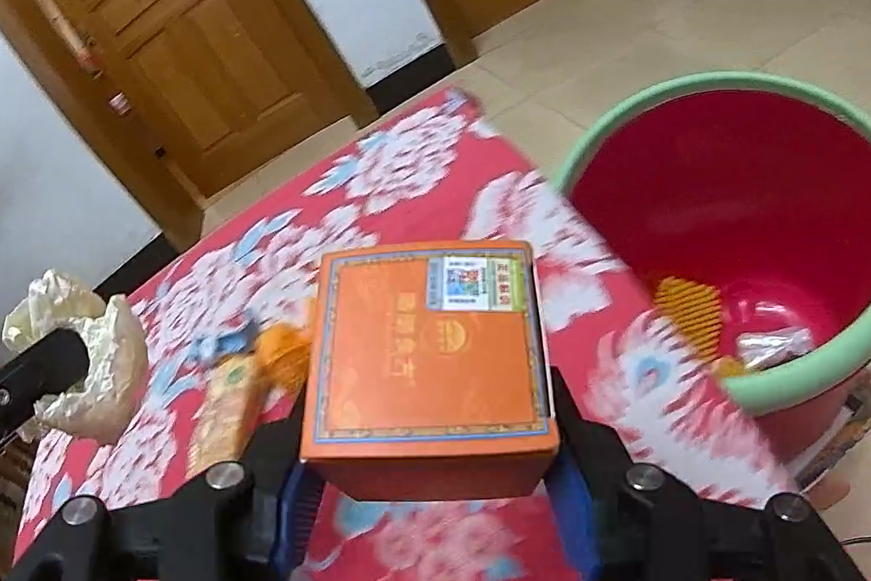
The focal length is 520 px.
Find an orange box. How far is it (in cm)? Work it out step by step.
Pixel: (427, 398)
Edge pixels: (310, 374), (546, 368)
Span in the image = sqrt((546 - 310)^2 + (374 - 368)^2) = 236 px
True span: about 4.1 cm
Distance from the camera = focal length * true span / span in the image = 520 * 4.1 / 236 = 9.0 cm
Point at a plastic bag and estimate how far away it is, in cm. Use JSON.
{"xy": [97, 409], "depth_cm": 12.3}
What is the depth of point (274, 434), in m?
0.088
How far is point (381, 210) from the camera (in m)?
0.386
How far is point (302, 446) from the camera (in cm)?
8.1
